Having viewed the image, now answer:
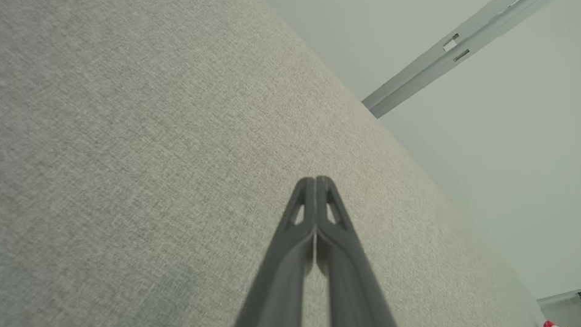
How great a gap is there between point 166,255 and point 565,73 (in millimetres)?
807

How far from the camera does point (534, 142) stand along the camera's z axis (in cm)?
68.9

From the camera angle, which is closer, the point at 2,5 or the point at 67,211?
the point at 67,211

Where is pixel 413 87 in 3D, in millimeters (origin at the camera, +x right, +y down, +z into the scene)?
(296, -182, 698)

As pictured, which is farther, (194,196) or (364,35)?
(364,35)

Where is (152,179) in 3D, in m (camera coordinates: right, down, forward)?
(-0.069, 0.008, 0.155)

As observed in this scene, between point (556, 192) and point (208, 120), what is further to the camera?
point (556, 192)

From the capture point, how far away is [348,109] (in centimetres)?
35.6

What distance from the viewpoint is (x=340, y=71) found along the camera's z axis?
2.334ft

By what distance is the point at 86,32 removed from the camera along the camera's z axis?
172 millimetres

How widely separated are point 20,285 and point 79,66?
4.28 inches

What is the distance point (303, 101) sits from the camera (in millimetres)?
288

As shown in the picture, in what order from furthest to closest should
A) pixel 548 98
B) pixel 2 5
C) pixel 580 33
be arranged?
pixel 548 98
pixel 580 33
pixel 2 5

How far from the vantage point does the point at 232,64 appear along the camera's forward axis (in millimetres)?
243

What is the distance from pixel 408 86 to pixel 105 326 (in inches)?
28.60

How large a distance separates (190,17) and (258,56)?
0.065 m

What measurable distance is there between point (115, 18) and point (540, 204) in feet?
3.376

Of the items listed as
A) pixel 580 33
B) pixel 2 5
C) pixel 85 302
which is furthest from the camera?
pixel 580 33

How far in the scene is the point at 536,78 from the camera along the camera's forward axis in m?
0.602

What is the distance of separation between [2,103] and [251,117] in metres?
0.135

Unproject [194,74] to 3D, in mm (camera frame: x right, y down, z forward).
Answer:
(-64, -61, 209)

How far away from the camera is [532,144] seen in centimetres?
69.2

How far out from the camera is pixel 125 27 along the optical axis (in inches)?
7.54
